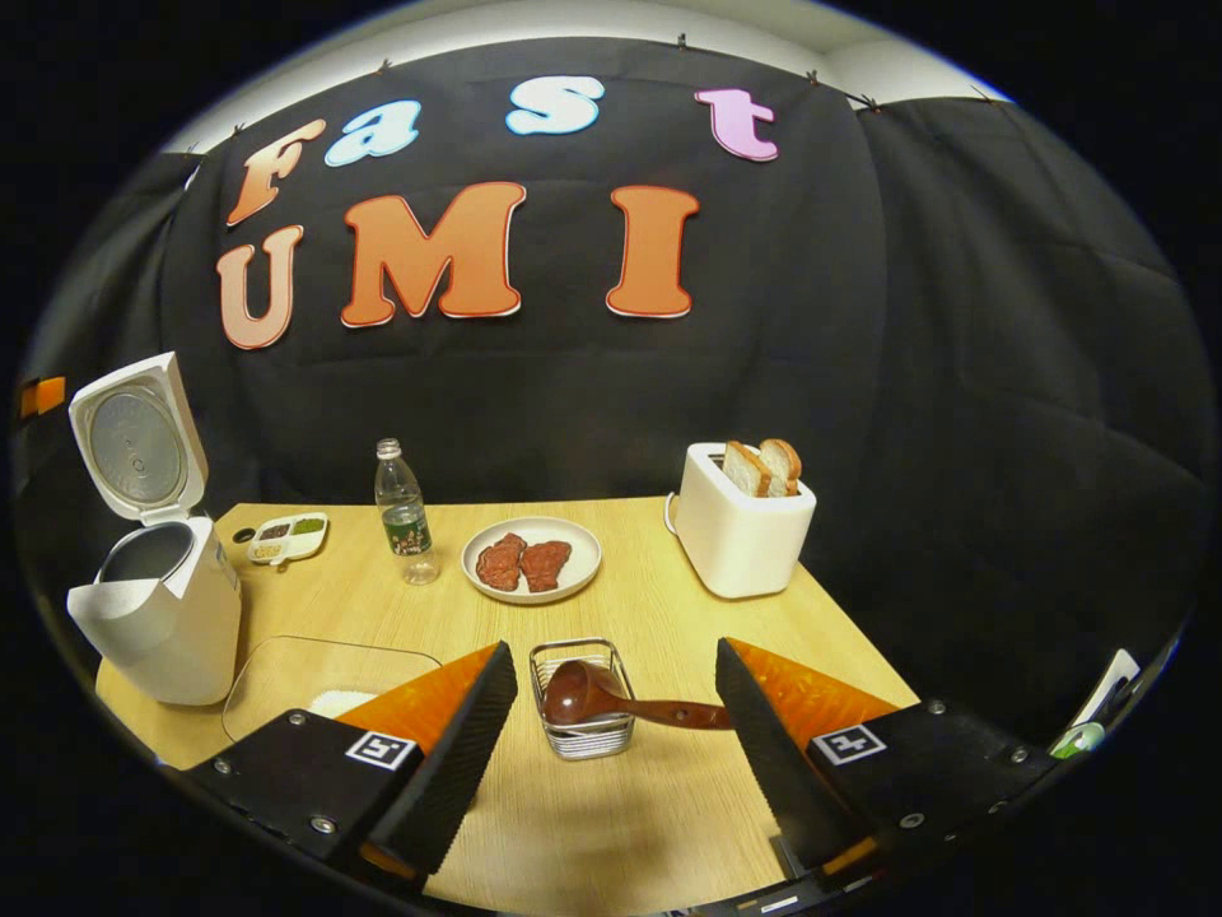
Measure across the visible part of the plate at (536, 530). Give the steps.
Real span: about 19.6 cm
Opposite edges: (462, 561), (600, 561)
Apparent span = 600 - 462 = 138 px
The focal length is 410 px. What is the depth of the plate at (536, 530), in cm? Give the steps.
Depth = focal length * real span / apparent span = 410 * 19.6 / 138 = 58.2 cm
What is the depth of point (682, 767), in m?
0.25
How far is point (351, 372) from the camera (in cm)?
67.0
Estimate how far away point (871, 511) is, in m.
0.82
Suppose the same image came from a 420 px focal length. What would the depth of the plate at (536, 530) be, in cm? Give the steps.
Depth = focal length * real span / apparent span = 420 * 19.6 / 138 = 59.7 cm
